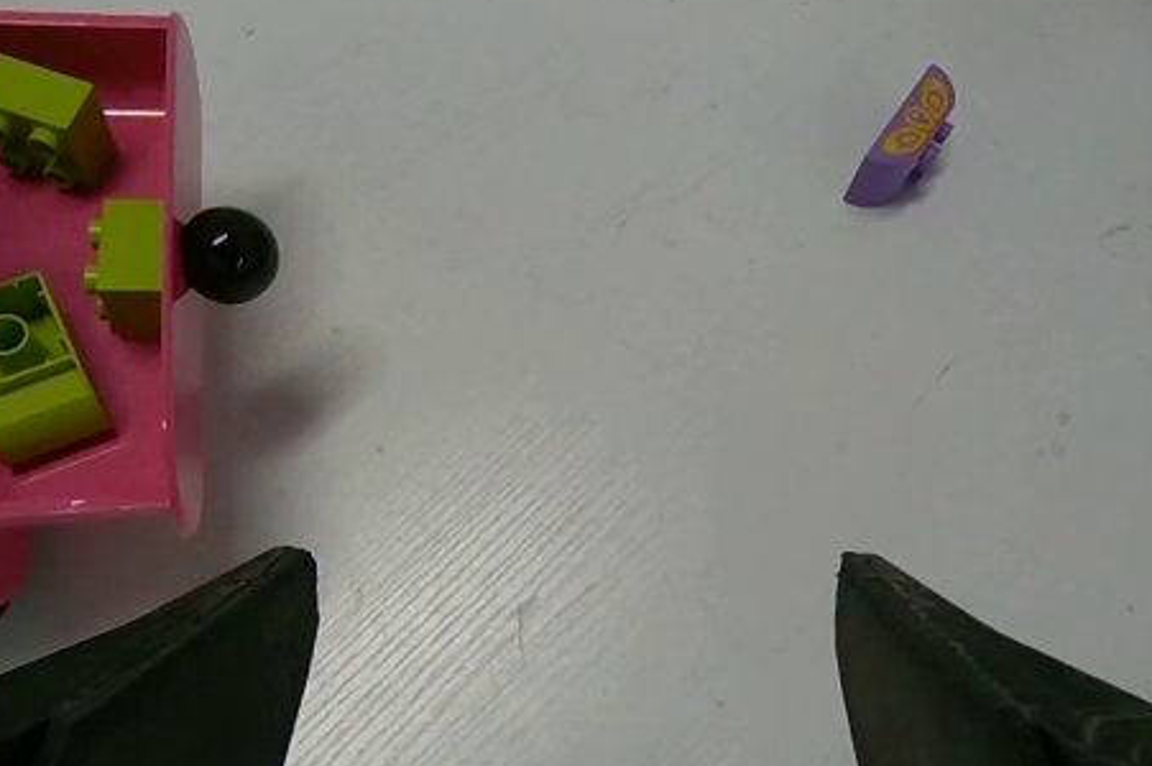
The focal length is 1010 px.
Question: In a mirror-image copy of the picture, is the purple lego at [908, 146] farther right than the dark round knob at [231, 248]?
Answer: no

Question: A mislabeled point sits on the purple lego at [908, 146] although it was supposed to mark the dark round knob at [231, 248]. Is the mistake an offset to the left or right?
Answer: right

